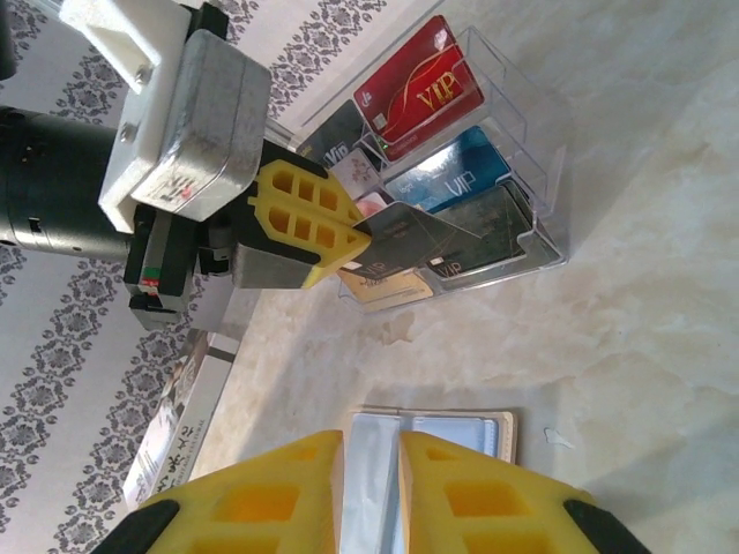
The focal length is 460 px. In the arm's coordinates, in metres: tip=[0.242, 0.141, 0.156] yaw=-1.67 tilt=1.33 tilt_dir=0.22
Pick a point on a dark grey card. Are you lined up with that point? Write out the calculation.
Dark grey card: pixel (416, 229)
Spot straight below the gripper: (693, 546)
Gap right in the image ≈ -0.028 m
Gap up in the image ≈ 0.127 m
Image right, in the arm's axes = (cos(yaw), sin(yaw)) = (cos(-1.67), sin(-1.67)) = (-0.099, -0.995)
Image up, in the arm's axes = (-sin(yaw), cos(yaw)) = (0.995, -0.099)
Move = gap right · image right + gap up · image up = -0.028 · (-0.099, -0.995) + 0.127 · (0.995, -0.099) = (0.129, 0.015) m
Goal = tip + move = (0.242, 0.141) + (0.129, 0.015) = (0.371, 0.156) m
Length of the move = √(0.129² + 0.015²) = 0.130 m
Lined up (within 0.02 m)? 0.130 ≥ 0.02, so no
